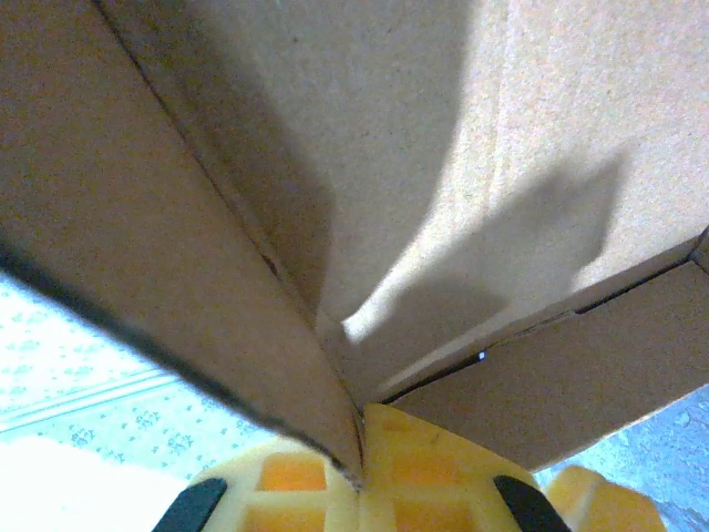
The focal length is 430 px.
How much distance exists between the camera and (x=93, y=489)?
0.74 metres

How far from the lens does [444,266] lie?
89mm

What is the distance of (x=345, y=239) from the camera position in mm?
76

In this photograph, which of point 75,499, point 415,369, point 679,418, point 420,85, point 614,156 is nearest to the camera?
point 420,85

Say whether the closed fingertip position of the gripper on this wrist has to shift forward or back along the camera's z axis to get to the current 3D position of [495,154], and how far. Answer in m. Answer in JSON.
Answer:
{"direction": "back", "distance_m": 0.021}

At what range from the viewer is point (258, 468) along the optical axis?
6.8 cm

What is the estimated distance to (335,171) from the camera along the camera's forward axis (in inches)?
2.57

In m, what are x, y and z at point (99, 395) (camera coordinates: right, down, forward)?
(-0.486, 0.244, 0.812)

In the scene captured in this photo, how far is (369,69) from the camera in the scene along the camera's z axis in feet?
0.18

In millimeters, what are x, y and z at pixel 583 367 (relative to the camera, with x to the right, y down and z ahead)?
(64, 28, 120)

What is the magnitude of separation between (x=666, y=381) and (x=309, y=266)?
0.11 meters

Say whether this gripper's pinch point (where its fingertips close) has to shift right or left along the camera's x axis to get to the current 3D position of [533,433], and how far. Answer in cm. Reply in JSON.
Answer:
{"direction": "right", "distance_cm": 4.7}

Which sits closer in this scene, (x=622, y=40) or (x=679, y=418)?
(x=622, y=40)

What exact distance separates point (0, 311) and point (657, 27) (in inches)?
28.62

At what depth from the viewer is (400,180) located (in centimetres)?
7.0

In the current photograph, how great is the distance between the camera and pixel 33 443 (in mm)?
805

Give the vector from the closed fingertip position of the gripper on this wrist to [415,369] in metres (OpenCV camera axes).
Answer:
(0.014, -0.009, 0.019)

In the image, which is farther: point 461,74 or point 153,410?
point 153,410

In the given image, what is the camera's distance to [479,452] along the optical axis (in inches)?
2.76

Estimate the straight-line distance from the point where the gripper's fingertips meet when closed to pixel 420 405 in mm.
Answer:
28

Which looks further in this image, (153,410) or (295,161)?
(153,410)

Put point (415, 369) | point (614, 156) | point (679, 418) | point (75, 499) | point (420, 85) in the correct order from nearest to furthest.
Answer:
1. point (420, 85)
2. point (614, 156)
3. point (415, 369)
4. point (679, 418)
5. point (75, 499)

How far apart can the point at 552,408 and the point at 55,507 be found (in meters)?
0.92

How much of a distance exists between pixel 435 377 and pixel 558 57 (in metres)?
0.08

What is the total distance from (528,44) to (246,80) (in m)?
0.04

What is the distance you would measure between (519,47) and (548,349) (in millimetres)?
87

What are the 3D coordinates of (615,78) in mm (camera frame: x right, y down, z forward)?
(42, -30, 69)
